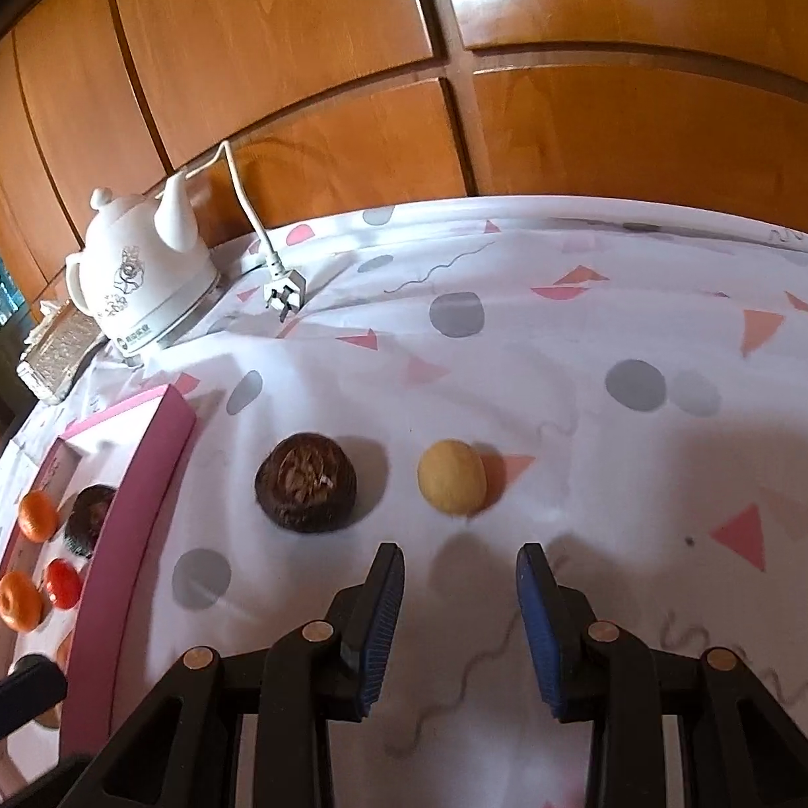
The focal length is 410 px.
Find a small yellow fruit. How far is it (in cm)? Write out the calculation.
Location: (451, 477)
Endpoints: (452, 439), (452, 516)
Size in pixels = 516 - 439 = 77 px
Actual size ~ 2.8 cm
Depth = focal length * actual size / size in pixels = 410 * 2.8 / 77 = 14.9 cm
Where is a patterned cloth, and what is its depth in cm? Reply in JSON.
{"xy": [666, 380], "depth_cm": 17.6}
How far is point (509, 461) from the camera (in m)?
0.164
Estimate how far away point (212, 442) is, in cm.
19.9
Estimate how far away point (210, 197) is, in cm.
35.3
